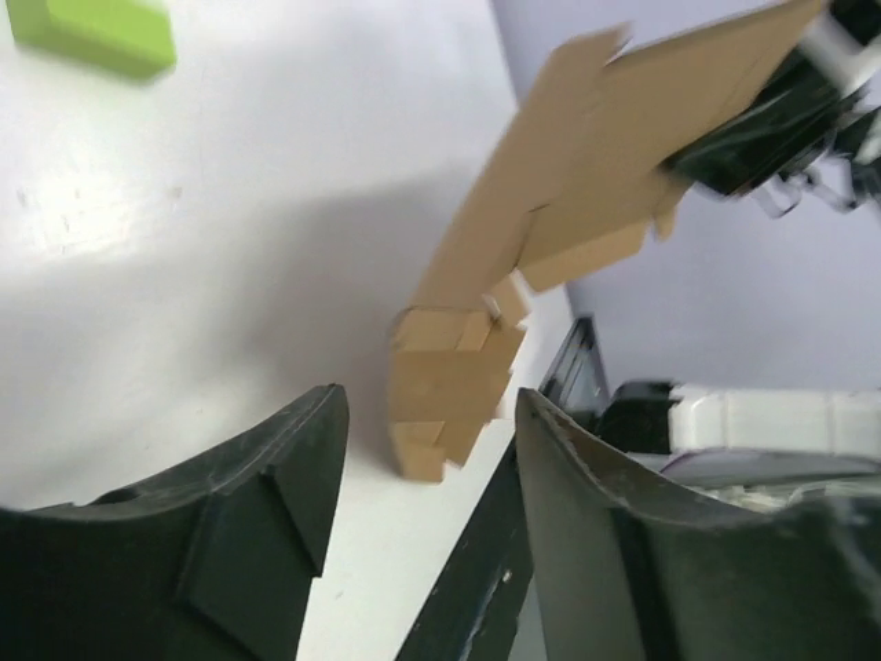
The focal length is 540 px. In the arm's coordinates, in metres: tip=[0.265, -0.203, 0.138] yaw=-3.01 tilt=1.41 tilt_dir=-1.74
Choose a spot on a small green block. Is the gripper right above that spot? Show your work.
Small green block: at (124, 37)
Spot straight below the gripper: (126, 429)
Gap right in the image: about -0.048 m
Gap up in the image: about 0.147 m
Image right, in the arm's axes = (cos(yaw), sin(yaw)) = (cos(-3.01), sin(-3.01)) = (-0.991, -0.131)
Image up, in the arm's axes = (-sin(yaw), cos(yaw)) = (0.131, -0.991)
Move = gap right * image right + gap up * image up = -0.048 * (-0.991, -0.131) + 0.147 * (0.131, -0.991) = (0.067, -0.139) m
Target = tip + move = (0.265, -0.203) + (0.067, -0.139) = (0.332, -0.342) m
Length of the move = sqrt(0.067^2 + (-0.139)^2) = 0.154 m
Lined up (within 0.02 m)? 0.154 >= 0.02, so no
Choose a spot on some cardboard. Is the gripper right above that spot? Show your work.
Cardboard: at (631, 113)
Spot straight below the gripper: (126, 429)
Gap right in the image: about 0.119 m
Gap up in the image: about 0.171 m
Image right, in the arm's axes = (cos(yaw), sin(yaw)) = (cos(-3.01), sin(-3.01)) = (-0.991, -0.131)
Image up, in the arm's axes = (-sin(yaw), cos(yaw)) = (0.131, -0.991)
Move = gap right * image right + gap up * image up = 0.119 * (-0.991, -0.131) + 0.171 * (0.131, -0.991) = (-0.096, -0.185) m
Target = tip + move = (0.265, -0.203) + (-0.096, -0.185) = (0.169, -0.388) m
Length of the move = sqrt((-0.096)^2 + (-0.185)^2) = 0.208 m
Lined up (within 0.02 m)? 0.208 >= 0.02, so no
